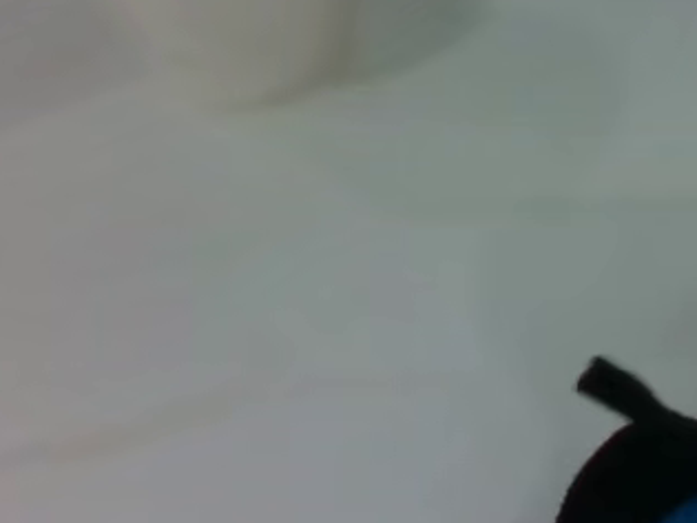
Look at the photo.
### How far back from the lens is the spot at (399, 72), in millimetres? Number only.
350

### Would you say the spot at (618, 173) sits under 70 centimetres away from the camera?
yes

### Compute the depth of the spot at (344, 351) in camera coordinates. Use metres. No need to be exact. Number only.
0.30

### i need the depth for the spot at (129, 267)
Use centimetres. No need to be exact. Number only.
33

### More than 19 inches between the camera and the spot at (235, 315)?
no

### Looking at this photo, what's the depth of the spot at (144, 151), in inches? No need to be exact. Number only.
14

